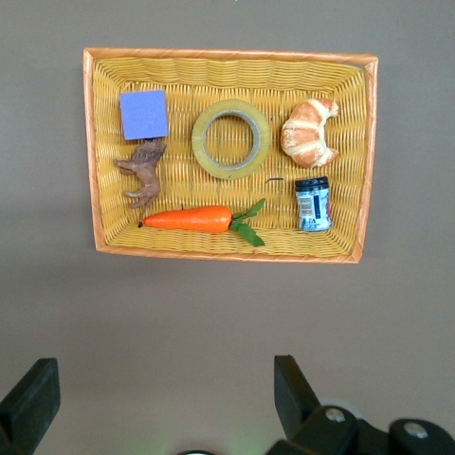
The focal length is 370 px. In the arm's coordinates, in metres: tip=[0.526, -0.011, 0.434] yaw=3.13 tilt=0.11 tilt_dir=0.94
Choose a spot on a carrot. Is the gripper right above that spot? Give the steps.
Carrot: at (211, 218)
Spot straight below the gripper: (198, 214)
Error right in the picture ≈ 0.021 m
Error up in the picture ≈ -0.005 m
Picture right, in the arm's axes = (cos(yaw), sin(yaw)) = (cos(3.13), sin(3.13)) = (-1.000, 0.012)
Picture up, in the arm's axes = (-sin(yaw), cos(yaw)) = (-0.012, -1.000)
Move = error right * picture right + error up * picture up = 0.021 * (-1.000, 0.012) + (-0.005) * (-0.012, -1.000) = (-0.021, 0.005) m
New position = tip + move = (0.526, -0.011) + (-0.021, 0.005) = (0.505, -0.006) m
Length of the move = sqrt((-0.021)^2 + 0.005^2) = 0.022 m
Lined up (within 0.02 m)? 0.022 >= 0.02, so no
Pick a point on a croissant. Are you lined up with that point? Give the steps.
Croissant: at (301, 137)
Spot straight below the gripper: (198, 214)
Error right in the picture ≈ 0.148 m
Error up in the picture ≈ 0.113 m
Picture right, in the arm's axes = (cos(yaw), sin(yaw)) = (cos(3.13), sin(3.13)) = (-1.000, 0.012)
Picture up, in the arm's axes = (-sin(yaw), cos(yaw)) = (-0.012, -1.000)
Move = error right * picture right + error up * picture up = 0.148 * (-1.000, 0.012) + 0.113 * (-0.012, -1.000) = (-0.149, -0.111) m
New position = tip + move = (0.526, -0.011) + (-0.149, -0.111) = (0.377, -0.122) m
Length of the move = sqrt((-0.149)^2 + (-0.111)^2) = 0.186 m
Lined up (within 0.02 m)? 0.186 >= 0.02, so no
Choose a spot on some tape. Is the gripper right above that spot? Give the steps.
Tape: at (237, 108)
Spot straight below the gripper: (198, 214)
Error right in the picture ≈ 0.056 m
Error up in the picture ≈ 0.154 m
Picture right, in the arm's axes = (cos(yaw), sin(yaw)) = (cos(3.13), sin(3.13)) = (-1.000, 0.012)
Picture up, in the arm's axes = (-sin(yaw), cos(yaw)) = (-0.012, -1.000)
Move = error right * picture right + error up * picture up = 0.056 * (-1.000, 0.012) + 0.154 * (-0.012, -1.000) = (-0.058, -0.153) m
New position = tip + move = (0.526, -0.011) + (-0.058, -0.153) = (0.468, -0.164) m
Length of the move = sqrt((-0.058)^2 + (-0.153)^2) = 0.164 m
Lined up (within 0.02 m)? 0.164 >= 0.02, so no
